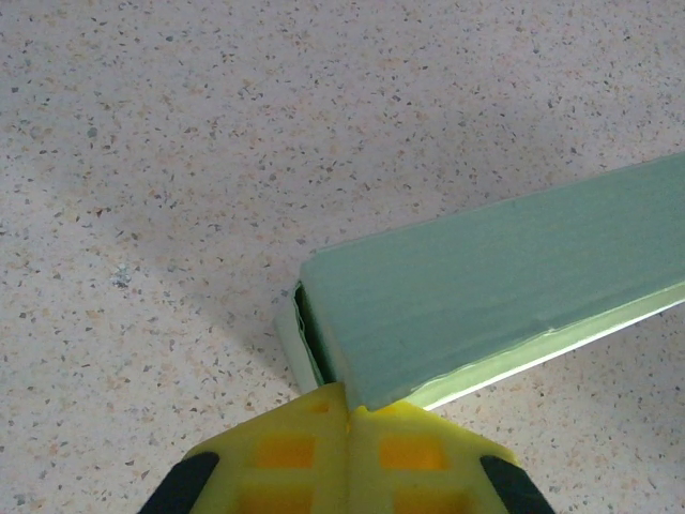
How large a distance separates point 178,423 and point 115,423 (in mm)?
25

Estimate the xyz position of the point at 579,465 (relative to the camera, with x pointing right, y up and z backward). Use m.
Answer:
(0.119, -0.105, -0.207)

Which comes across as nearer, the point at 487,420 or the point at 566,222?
the point at 566,222

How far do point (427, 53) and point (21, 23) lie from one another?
8.16 inches

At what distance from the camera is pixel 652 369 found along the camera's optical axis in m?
0.227

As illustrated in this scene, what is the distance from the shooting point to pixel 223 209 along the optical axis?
0.198 m

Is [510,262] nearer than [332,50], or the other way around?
[510,262]

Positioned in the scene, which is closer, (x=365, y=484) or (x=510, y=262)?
(x=365, y=484)

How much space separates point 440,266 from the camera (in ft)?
0.314

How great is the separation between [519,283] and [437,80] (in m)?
0.181

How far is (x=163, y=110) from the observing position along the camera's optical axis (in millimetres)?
202

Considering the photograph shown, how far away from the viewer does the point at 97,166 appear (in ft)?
0.627

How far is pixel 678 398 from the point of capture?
0.226 metres

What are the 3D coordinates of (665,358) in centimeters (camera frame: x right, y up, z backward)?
(18.0, -5.7, -23.0)

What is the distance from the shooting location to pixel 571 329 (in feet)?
0.298

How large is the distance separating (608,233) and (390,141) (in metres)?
0.139

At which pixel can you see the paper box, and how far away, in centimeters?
(492, 290), 9.2 centimeters

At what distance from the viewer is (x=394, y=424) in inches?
2.84
